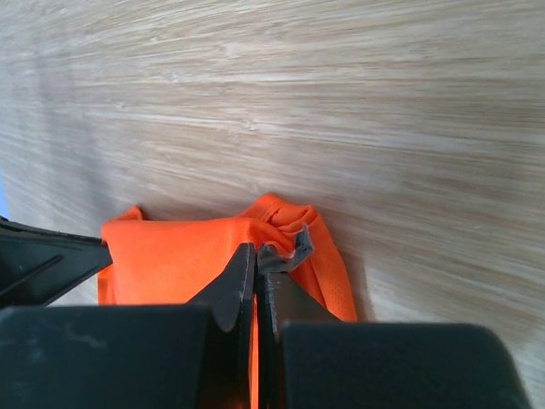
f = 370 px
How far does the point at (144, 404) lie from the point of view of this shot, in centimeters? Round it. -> 3cm
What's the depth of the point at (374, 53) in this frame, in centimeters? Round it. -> 13cm
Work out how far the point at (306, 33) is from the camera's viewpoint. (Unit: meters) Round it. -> 0.14m
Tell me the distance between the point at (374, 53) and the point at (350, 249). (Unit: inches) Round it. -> 3in
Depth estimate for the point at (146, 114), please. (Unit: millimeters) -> 229mm
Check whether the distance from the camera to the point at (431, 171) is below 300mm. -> Yes
